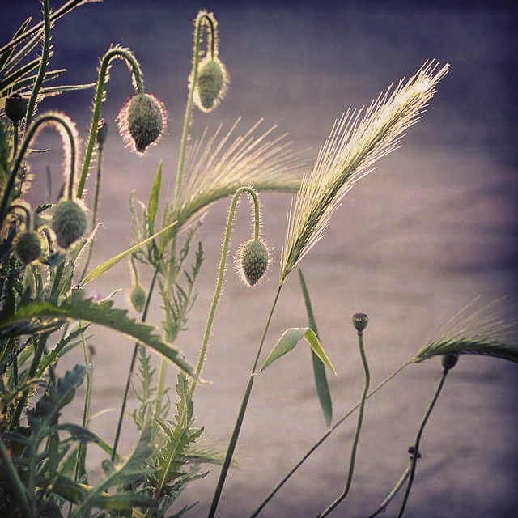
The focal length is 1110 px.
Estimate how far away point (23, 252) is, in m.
0.30
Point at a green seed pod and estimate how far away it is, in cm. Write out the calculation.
Position in the image: (142, 121)
Opposite edges: (134, 150), (149, 94)
Size in pixels = √((149 − 134)² + (150 − 94)²) = 58 px
True size ≈ 1.9 cm
Distance = focal length × true size ÷ size in pixels = 1110 × 1.9 ÷ 58 = 36.4 cm
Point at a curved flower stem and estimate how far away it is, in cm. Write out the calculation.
Position in the image: (222, 273)
Opposite edges: (190, 396), (248, 187)
Size in pixels = √((248 − 190)² + (396 − 187)²) = 217 px
True size ≈ 7.6 cm
Distance = focal length × true size ÷ size in pixels = 1110 × 7.6 ÷ 217 = 38.9 cm
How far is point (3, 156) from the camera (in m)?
0.30
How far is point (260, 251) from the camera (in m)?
0.39
